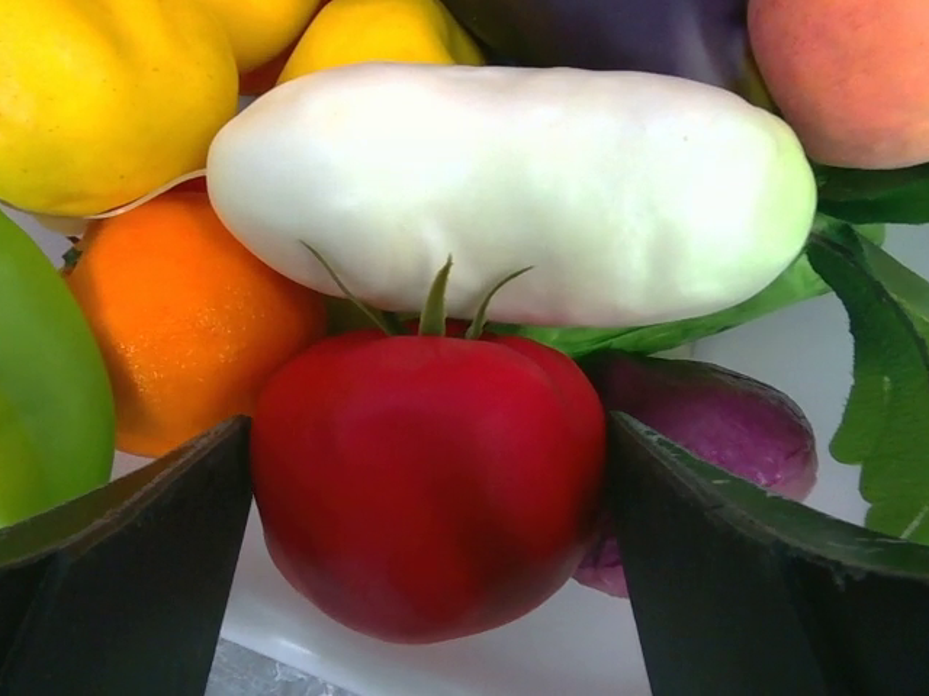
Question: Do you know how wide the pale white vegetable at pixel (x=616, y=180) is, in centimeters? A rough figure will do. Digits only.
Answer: 5

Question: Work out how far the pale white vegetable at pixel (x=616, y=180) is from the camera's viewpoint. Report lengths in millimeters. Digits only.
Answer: 120

